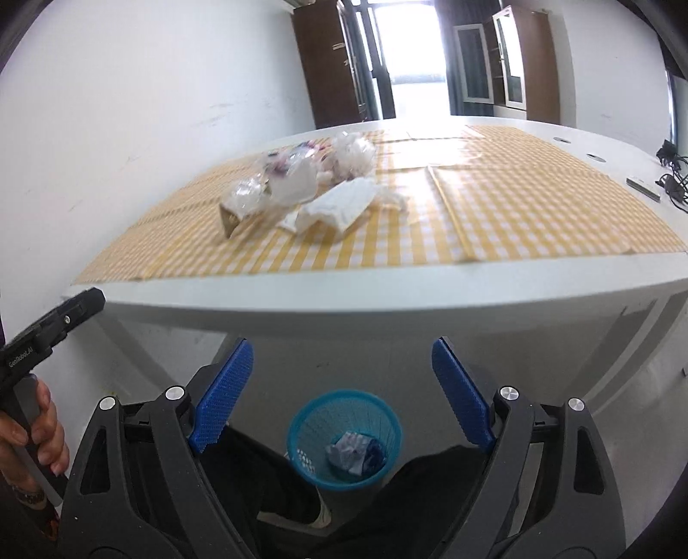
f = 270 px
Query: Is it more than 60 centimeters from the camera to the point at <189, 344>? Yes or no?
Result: Yes
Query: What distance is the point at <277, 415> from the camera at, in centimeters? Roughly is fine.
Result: Somewhere near 85 centimeters.
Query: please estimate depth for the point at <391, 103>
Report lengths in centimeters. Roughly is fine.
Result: It's about 297 centimeters away.
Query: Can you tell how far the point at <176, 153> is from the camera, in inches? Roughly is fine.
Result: The depth is 32 inches.
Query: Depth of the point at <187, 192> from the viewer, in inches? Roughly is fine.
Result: Approximately 27 inches.
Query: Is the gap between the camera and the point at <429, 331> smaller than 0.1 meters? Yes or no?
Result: No
